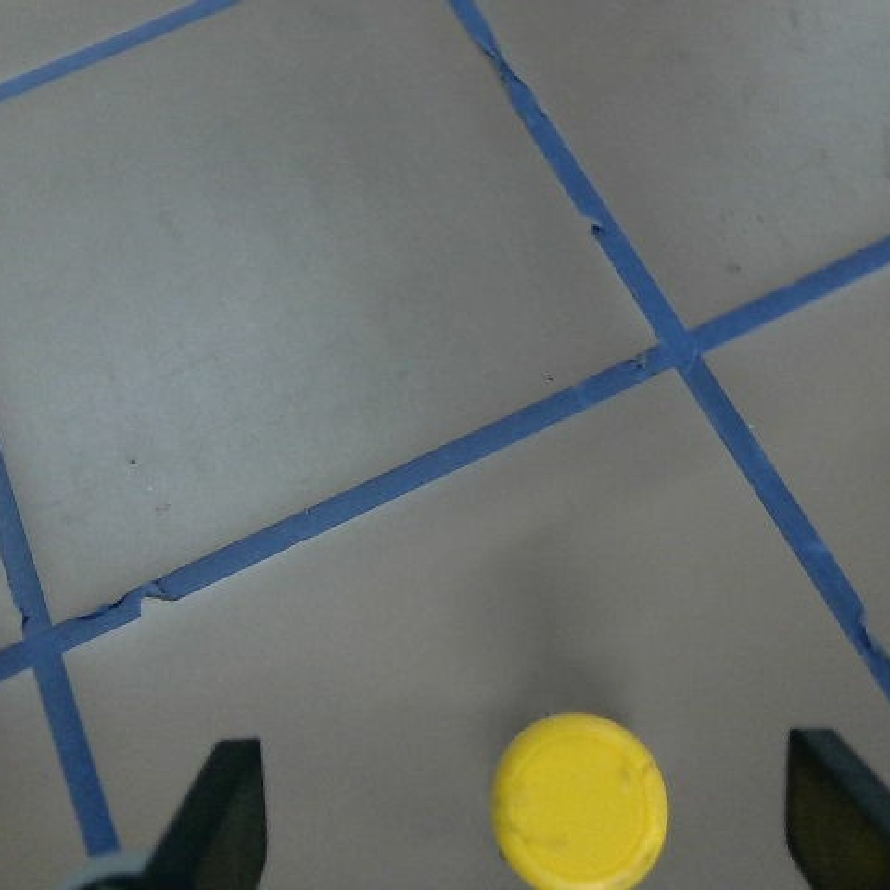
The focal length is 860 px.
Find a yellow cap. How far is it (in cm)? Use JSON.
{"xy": [577, 783], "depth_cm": 19.2}
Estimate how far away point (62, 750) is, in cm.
27.6
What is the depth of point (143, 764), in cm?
27.3
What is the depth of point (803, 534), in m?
0.278
